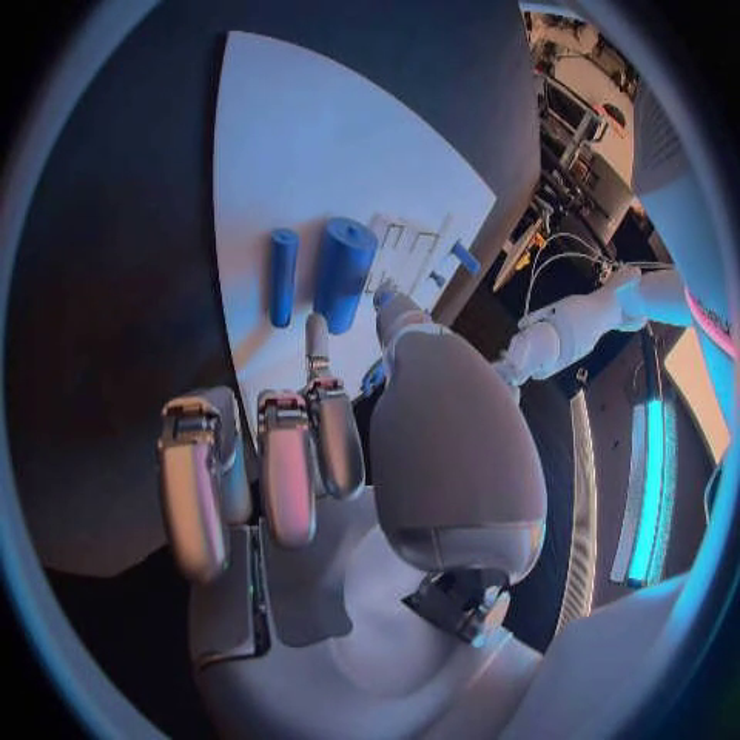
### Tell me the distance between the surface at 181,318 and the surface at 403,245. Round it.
Approximately 7 in.

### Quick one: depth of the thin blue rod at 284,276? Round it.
Approximately 4 in.

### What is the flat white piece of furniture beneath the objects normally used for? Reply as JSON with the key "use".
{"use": "holding objects on its flat surface"}

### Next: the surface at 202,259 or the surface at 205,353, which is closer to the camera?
The surface at 202,259.

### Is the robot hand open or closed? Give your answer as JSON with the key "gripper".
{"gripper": "open"}

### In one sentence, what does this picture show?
A wrist camera view shows a grey robotic hand reaching over a white table with blue cylinders and other small items on it, with a white robot arm and a cluttered room in the background.

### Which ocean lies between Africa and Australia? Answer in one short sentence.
The Indian Ocean lies between Africa and Australia.

